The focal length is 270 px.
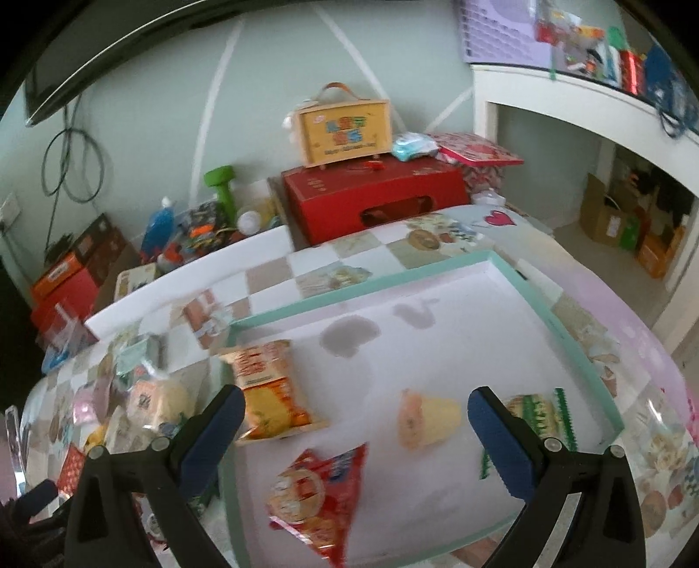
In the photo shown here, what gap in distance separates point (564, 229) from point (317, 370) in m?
1.589

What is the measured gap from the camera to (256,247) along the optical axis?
36.1 centimetres

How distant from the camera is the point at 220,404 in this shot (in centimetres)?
8.4

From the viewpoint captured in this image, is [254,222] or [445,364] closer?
[445,364]

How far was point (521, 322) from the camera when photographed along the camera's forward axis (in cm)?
22.7

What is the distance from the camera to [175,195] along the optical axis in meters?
0.501

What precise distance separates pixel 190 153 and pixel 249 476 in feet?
2.085

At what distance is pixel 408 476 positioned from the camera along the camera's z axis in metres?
0.158

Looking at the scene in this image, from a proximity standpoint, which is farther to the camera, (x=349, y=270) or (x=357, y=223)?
(x=357, y=223)

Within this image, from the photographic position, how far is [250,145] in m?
0.502

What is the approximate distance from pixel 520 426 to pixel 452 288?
21.5 cm

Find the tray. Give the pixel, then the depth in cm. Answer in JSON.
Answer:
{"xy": [576, 351], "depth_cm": 16.8}

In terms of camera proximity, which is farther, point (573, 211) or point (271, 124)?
point (573, 211)

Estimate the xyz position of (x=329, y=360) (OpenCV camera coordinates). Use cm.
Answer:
(-2.2, 4.7, 23.6)

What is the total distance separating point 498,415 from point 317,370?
174 mm

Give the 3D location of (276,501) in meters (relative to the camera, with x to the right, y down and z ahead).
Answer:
(-0.042, 0.106, 0.115)

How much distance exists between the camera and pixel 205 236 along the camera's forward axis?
0.487 m

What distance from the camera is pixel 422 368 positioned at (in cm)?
21.6
